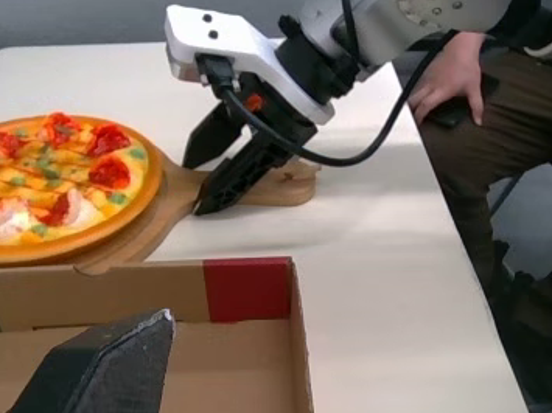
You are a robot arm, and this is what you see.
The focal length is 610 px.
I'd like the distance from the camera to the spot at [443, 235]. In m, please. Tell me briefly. The depth is 0.418 m.
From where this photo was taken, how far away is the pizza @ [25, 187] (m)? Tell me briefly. The camera is 0.420 m from the pizza @ [25, 187].
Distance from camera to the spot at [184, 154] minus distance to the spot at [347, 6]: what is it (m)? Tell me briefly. Close to 0.112 m.
